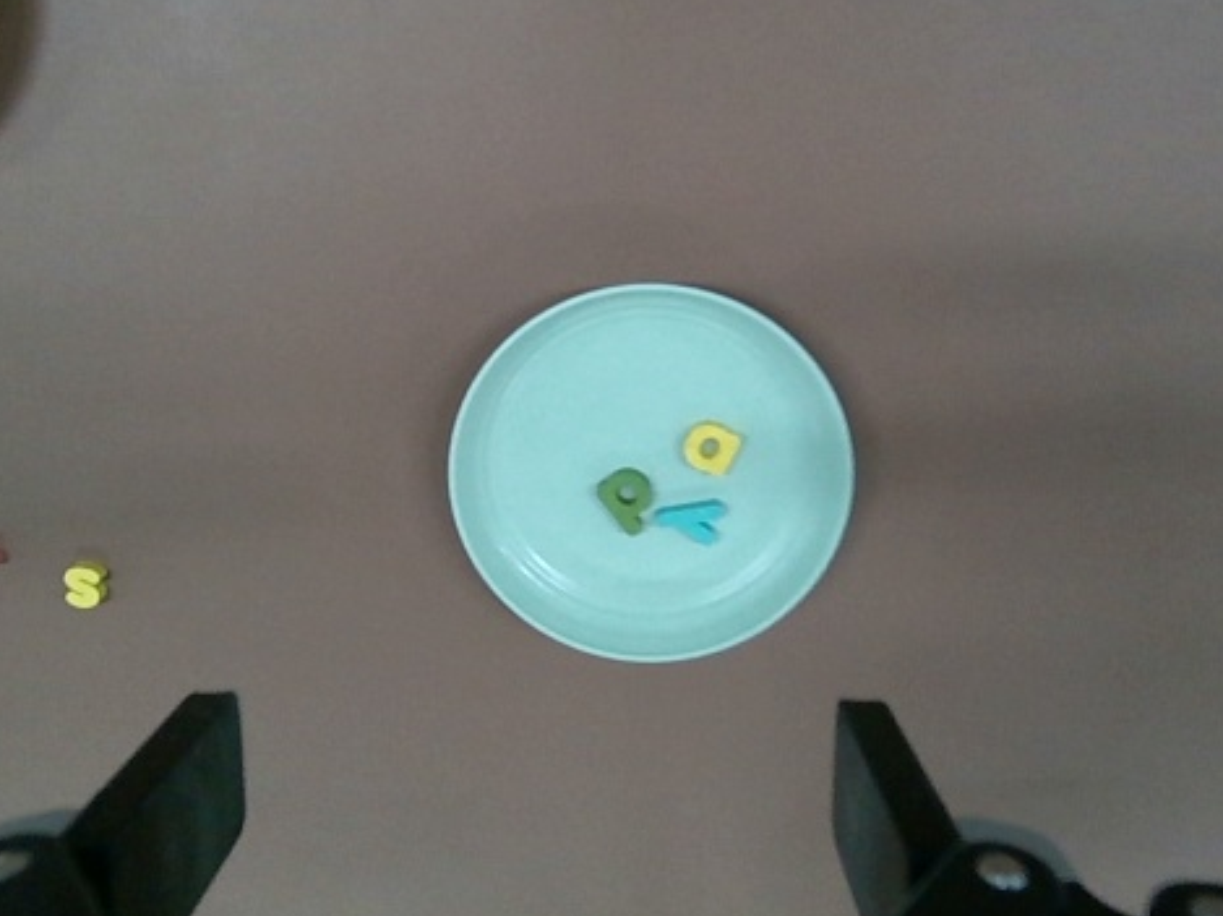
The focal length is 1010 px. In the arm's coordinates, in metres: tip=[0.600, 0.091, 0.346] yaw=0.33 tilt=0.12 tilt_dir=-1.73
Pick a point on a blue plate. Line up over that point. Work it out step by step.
Blue plate: pixel (679, 570)
Where the gripper would land: (624, 322)
Gap right in the image: about 0.028 m
Gap up in the image: about -0.134 m
Image right, in the arm's axes = (cos(yaw), sin(yaw)) = (cos(0.33), sin(0.33)) = (0.946, 0.324)
Image up, in the arm's axes = (-sin(yaw), cos(yaw)) = (-0.324, 0.946)
Move = gap right * image right + gap up * image up = 0.028 * (0.946, 0.324) + (-0.134) * (-0.324, 0.946) = (0.070, -0.118) m
New position = tip + move = (0.600, 0.091) + (0.070, -0.118) = (0.670, -0.027) m
Distance to move = sqrt(0.070^2 + (-0.118)^2) = 0.137 m
Already lined up (within 0.02 m)? 0.137 >= 0.02, so no
